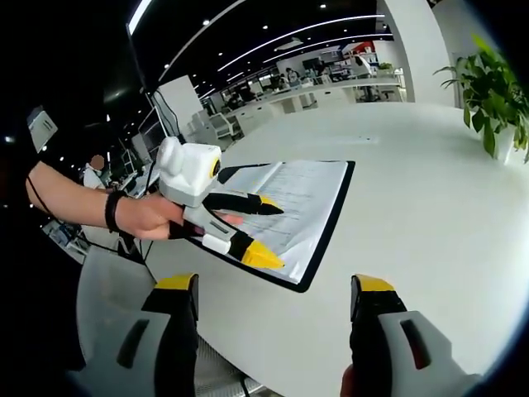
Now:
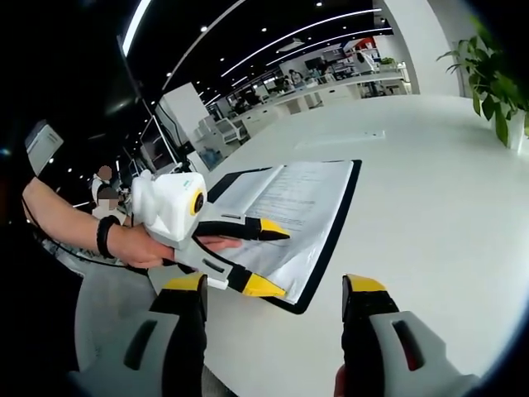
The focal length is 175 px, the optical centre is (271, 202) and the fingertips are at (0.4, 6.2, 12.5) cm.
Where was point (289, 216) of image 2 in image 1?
[289, 207]
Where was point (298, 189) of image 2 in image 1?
[297, 184]
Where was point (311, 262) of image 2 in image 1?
[310, 249]
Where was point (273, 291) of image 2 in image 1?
[274, 261]
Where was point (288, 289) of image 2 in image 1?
[290, 270]
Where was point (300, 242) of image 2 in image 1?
[300, 230]
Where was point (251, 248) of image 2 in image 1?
[254, 232]
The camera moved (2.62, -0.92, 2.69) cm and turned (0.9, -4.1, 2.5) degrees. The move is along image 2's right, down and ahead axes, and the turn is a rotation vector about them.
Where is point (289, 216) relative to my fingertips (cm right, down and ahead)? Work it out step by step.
In image 1: (289, 207)
Lens distortion: small
Corrected for the turn = (289, 207) rotated by (-0.9, 4.1, -2.5) degrees = (302, 209)
Parallax in x = 302 - 289 = 13 px
Pixels from centre = 302 - 271 = 31 px
Depth = (focal length · move right - pixels from centre · move ahead) / parallax = (175 · 2.62 - 31 · 2.69) / 13 = (458.5 - 83.39) / 13 = 375.11 / 13 = 28.9 cm
Right of the camera ≈ 3.1 cm
Down from the camera ≈ 2.4 cm
From the fingertips = (right, down, depth) - fingertips = (3.1, 2.4, 28.9) - (0.4, 6.2, 12.5) = (2.7, -3.8, 16.4) cm
Between the fingers? no
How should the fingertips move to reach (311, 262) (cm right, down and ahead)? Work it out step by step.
In image 1: (310, 249)
Lens distortion: small
Corrected for the turn = (310, 249) rotated by (-0.9, 4.1, -2.5) degrees = (326, 251)
Parallax in x = 326 - 311 = 15 px
Pixels from centre = 326 - 271 = 55 px
Depth = (focal length · move right - pixels from centre · move ahead) / parallax = (175 · 2.62 - 55 · 2.69) / 15 = (458.5 - 147.95) / 15 = 310.55 / 15 = 20.7 cm
Right of the camera ≈ 5.0 cm
Down from the camera ≈ 7.6 cm
From the fingertips = (right, down, depth) - fingertips = (5.0, 7.6, 20.7) - (0.4, 6.2, 12.5) = (4.6, 1.4, 8.2) cm
Between the fingers? no
